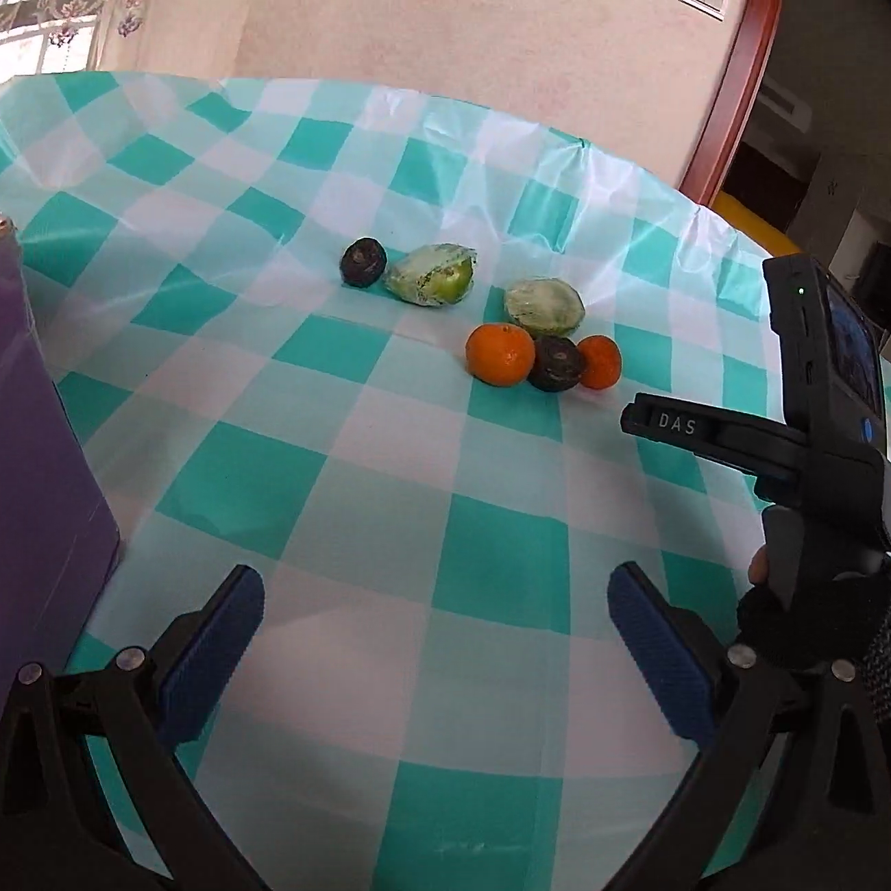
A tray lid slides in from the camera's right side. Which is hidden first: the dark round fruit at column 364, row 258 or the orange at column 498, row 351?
the orange
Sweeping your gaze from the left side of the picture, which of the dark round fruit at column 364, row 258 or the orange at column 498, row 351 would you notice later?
the orange
